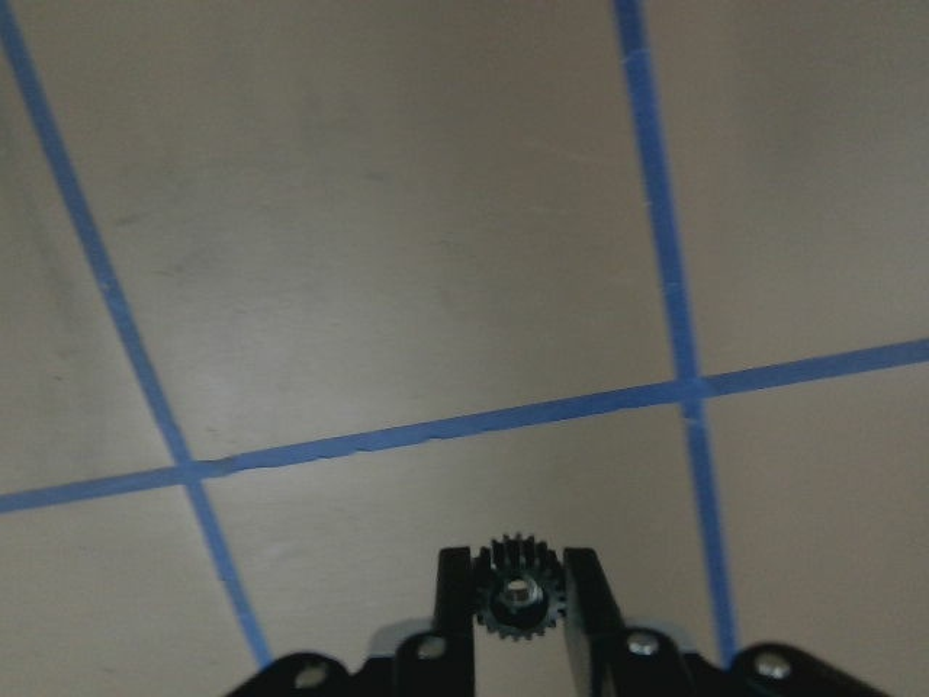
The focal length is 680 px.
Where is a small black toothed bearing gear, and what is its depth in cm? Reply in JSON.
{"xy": [517, 572], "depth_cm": 14.4}
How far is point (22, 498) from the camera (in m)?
0.34
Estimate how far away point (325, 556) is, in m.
0.34
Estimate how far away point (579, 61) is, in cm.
25.5
